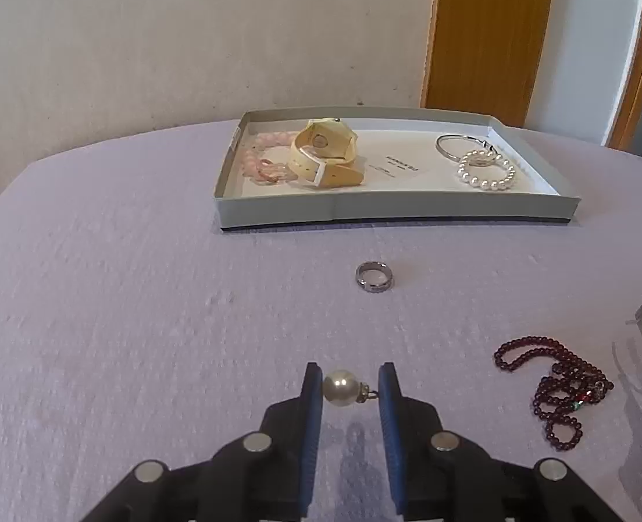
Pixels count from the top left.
Question: Are the camera and the pearl earring near [341, 387] separated by more than 62 mm?
(A) Yes (B) No
Answer: A

Question: Is point [560, 445] nearer the camera than the lilac tablecloth near [120, 315], or is it the reverse?
(A) the lilac tablecloth near [120, 315] (B) point [560, 445]
Answer: B

Question: At what distance from the camera does point [322, 199] appear?
(A) 120 mm (B) 240 mm
Answer: B

Question: Could you estimate how far the grey tray near [393, 210] is from the camera?
(A) 1102 mm (B) 525 mm (C) 250 mm
Answer: C

